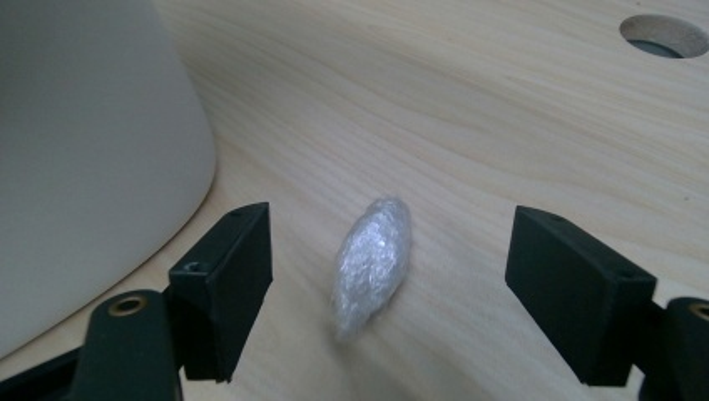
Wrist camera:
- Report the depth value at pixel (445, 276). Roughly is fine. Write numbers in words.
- Fifteen centimetres
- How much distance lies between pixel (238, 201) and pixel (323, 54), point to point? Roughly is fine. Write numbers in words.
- Twelve centimetres
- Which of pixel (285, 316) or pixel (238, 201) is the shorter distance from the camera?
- Pixel (285, 316)
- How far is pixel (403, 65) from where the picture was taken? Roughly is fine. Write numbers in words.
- Twenty-two centimetres
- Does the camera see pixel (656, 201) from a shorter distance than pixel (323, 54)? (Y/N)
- Y
